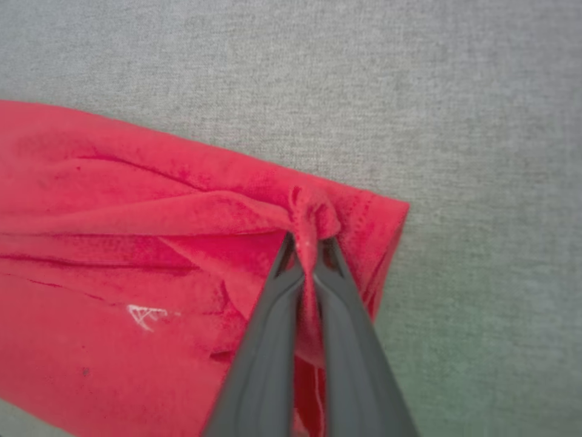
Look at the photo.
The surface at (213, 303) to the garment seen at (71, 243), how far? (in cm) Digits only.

8.1

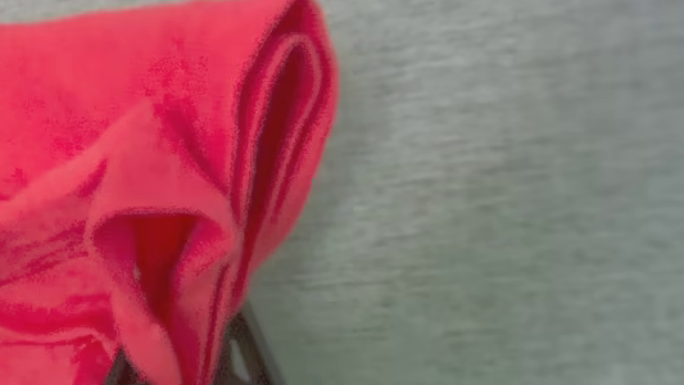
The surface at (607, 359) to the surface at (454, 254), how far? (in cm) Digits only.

3.1

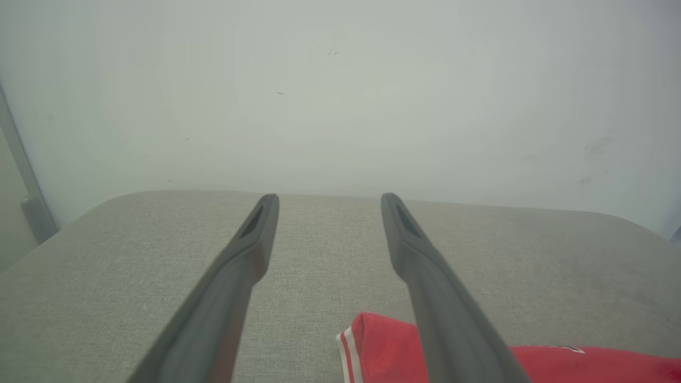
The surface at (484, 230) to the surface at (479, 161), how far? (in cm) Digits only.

30.0

